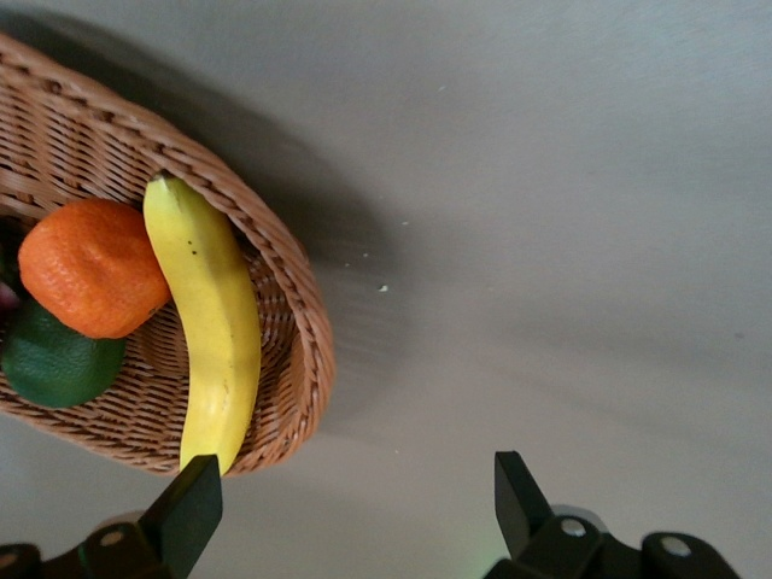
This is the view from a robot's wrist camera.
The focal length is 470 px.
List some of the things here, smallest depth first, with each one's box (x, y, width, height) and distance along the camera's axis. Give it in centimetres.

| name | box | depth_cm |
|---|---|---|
| yellow banana | [144, 171, 117, 303] | 23.4 |
| brown wicker basket | [0, 35, 334, 440] | 26.2 |

